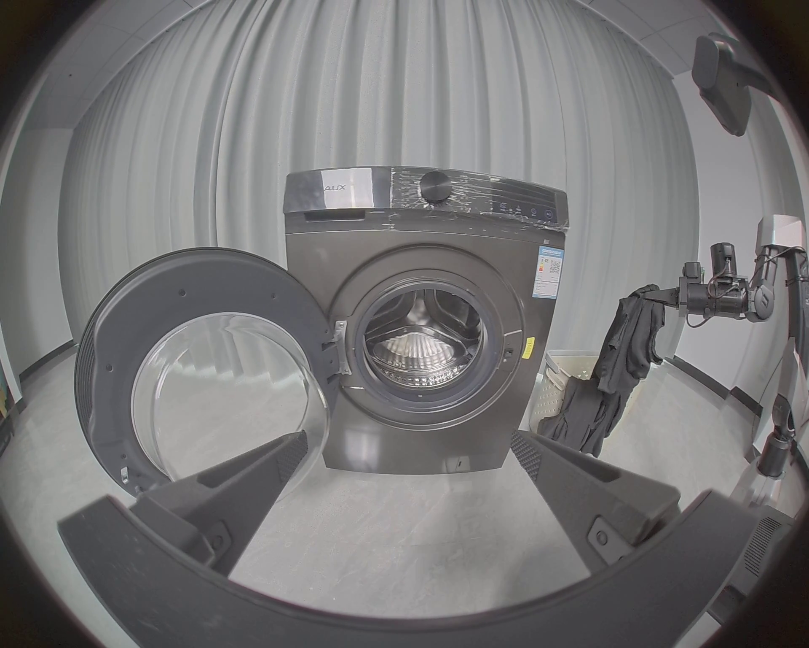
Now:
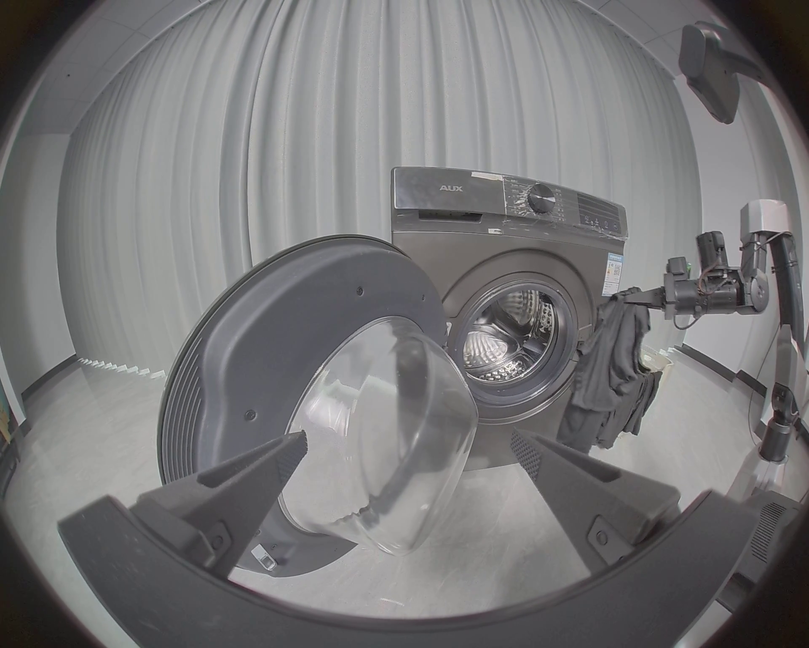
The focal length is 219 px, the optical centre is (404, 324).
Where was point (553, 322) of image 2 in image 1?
[481, 326]
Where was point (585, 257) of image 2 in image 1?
[503, 251]
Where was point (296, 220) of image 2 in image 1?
[257, 221]
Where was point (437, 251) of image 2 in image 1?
[324, 250]
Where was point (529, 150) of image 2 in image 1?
[493, 146]
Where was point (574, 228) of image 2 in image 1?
[485, 218]
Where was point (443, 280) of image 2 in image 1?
[333, 279]
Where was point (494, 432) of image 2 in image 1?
[413, 438]
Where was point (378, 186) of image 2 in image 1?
hidden
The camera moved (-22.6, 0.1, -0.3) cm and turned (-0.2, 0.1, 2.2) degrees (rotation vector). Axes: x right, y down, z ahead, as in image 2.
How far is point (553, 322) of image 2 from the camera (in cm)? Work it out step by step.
Match in image 1: (481, 326)
Lens distortion: too large to triangulate
Estimated depth ≈ 51.5 cm
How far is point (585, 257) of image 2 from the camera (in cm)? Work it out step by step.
Match in image 1: (503, 251)
Lens distortion: too large to triangulate
Estimated depth ≈ 40.5 cm
